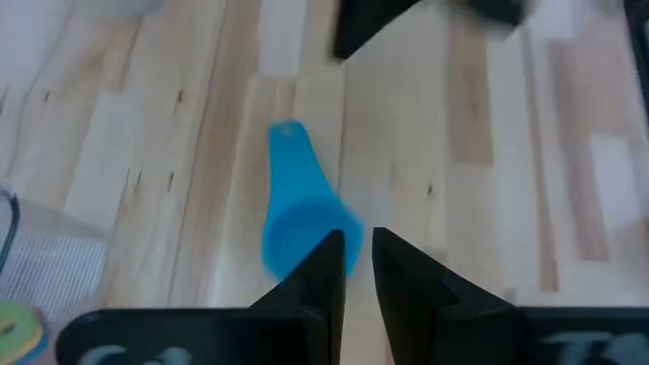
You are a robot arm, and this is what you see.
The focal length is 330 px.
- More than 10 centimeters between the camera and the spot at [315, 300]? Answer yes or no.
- no
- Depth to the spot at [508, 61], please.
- 31.5 centimeters
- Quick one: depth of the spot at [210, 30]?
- 31.8 centimeters
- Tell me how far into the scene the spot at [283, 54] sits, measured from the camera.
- 31.1 centimeters
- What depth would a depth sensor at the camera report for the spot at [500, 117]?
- 29.7 centimeters
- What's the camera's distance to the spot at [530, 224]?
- 26.8 centimeters
